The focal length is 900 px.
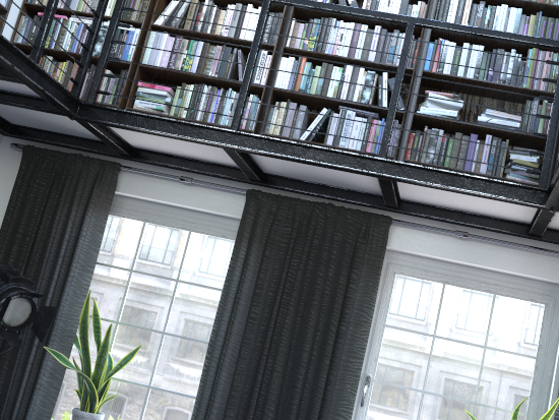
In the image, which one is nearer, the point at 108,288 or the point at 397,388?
the point at 397,388

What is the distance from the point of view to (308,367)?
544 cm

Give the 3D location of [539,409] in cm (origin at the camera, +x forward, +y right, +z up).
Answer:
(537, 156, -120)

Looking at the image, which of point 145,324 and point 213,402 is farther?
point 145,324

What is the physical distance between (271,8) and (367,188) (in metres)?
1.37

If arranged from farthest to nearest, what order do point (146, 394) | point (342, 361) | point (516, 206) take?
1. point (146, 394)
2. point (342, 361)
3. point (516, 206)

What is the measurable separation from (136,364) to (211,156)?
4.67ft

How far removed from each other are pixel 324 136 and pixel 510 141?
1.19 m

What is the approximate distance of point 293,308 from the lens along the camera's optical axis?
217 inches

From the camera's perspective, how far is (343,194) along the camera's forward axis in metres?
5.67

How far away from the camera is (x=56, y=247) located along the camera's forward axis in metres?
5.85

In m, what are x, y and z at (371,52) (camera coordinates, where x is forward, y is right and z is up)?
(5.60, 0.58, 0.99)

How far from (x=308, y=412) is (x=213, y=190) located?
1533mm

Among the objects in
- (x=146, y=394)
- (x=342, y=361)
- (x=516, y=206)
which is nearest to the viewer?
(x=516, y=206)

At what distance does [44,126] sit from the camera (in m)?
5.98

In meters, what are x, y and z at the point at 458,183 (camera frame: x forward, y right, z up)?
(4.67, 0.94, 0.14)

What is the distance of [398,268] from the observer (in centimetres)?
568

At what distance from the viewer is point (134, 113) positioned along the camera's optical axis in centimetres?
505

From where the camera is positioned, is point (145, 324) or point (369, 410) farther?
point (145, 324)

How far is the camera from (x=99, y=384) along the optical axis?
5.69m

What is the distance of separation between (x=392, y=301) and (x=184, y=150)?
1.61 m

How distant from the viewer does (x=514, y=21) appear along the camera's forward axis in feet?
18.0

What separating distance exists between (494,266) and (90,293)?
8.57 feet
